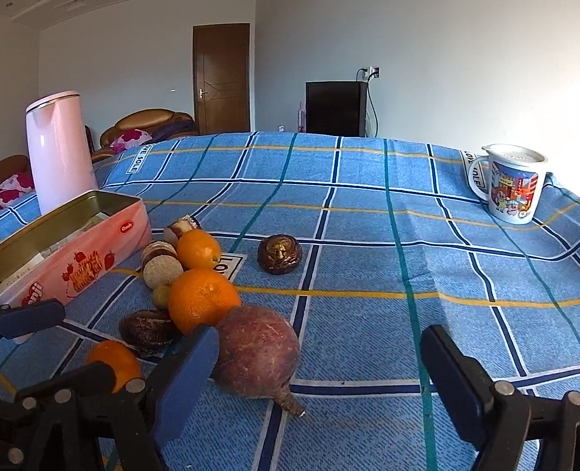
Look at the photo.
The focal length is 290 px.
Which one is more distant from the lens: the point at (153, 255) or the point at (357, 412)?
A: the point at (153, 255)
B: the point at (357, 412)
A
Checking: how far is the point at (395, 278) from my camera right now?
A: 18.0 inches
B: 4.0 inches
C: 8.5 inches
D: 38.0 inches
C
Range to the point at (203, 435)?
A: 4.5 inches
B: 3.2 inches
A
